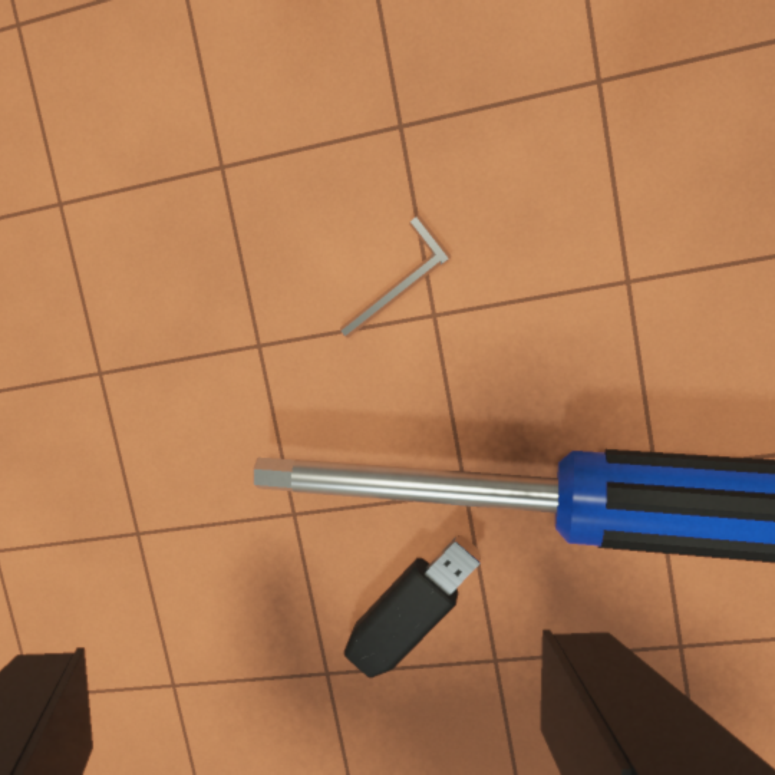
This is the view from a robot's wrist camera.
> You're looking through the wrist camera. How would you move to aim straight at the screwdriver at column 607, row 498 (cm)? Round it.
The planar move that aligns the end effector with the screwdriver at column 607, row 498 is 6 cm right and 0 cm up.
> Can you tell me the distance from the gripper's fingers to the plug at column 409, row 609 (cm)? Round it.
The plug at column 409, row 609 is located 11 cm from the end effector's fingertips.
> Which way should you move, and how far in each direction, so you point directly at the hex key at column 404, row 282 (cm)? Round it.
To aim the arm at the hex key at column 404, row 282, jog it 2 cm right and 5 cm up.
> hey which is nearer the gripper tips, the spot at pixel column 576, row 518 or the spot at pixel column 748, row 221?
Looking at the spot at pixel column 576, row 518 and the spot at pixel column 748, row 221, the one closer to the robot's fingers is the spot at pixel column 576, row 518.
> Is 7 cm more than the distance from the fingertips to the spot at pixel column 521, row 642? (yes/no)
no
> What's the approach-axis offset to the screwdriver at column 607, row 498 from the fingertips (cm)? Round it.
The axial distance from the jaws to the screwdriver at column 607, row 498 is 7 cm.
